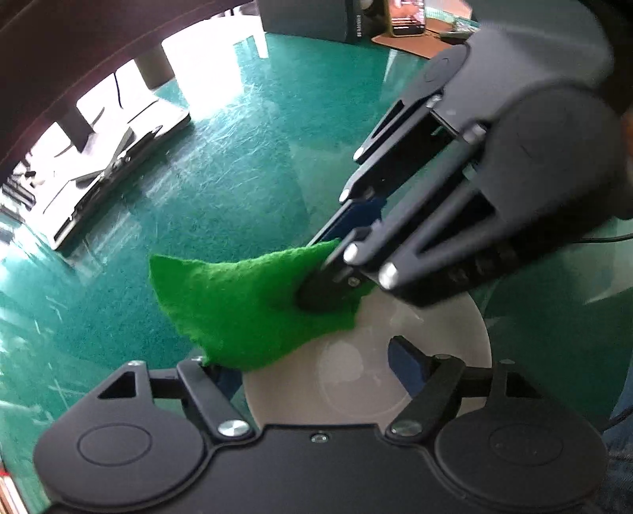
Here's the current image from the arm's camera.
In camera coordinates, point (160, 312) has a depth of 19.5 centimeters.
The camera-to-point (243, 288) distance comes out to 12.7 centimeters.
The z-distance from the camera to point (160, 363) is 17.9 centimeters.
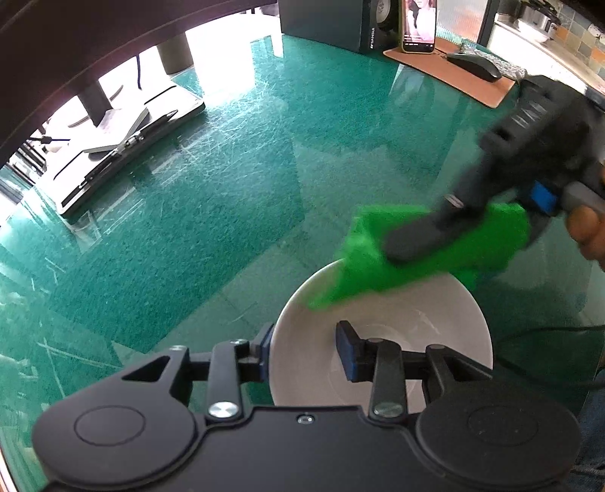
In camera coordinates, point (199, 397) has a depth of 15.6 centimeters.
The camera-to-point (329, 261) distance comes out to 20.3 centimeters.
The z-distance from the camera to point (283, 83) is 32.2 centimeters.
